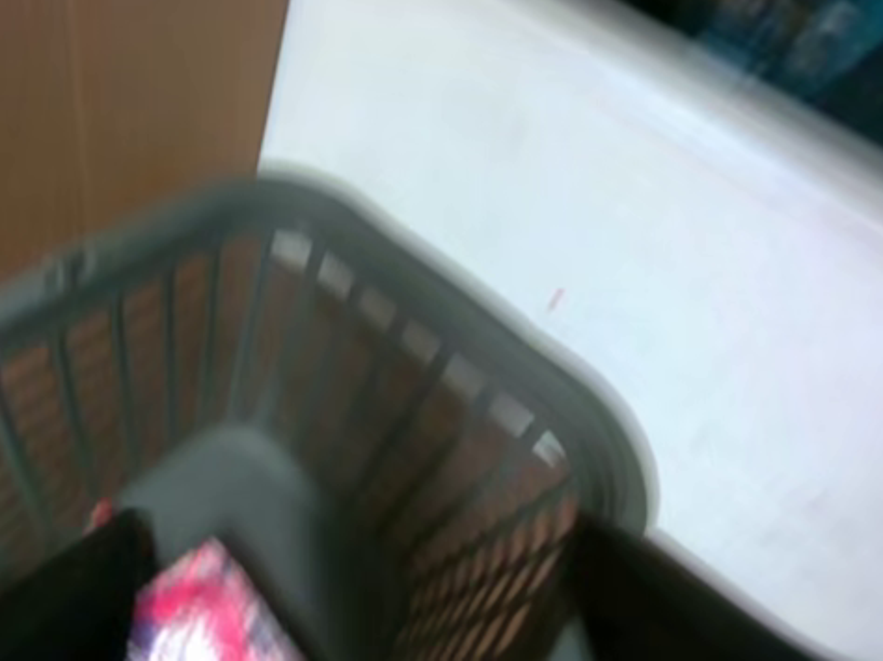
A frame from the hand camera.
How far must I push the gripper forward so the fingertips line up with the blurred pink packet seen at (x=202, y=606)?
20.2cm.

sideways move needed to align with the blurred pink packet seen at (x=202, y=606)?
Left: 9.9cm.

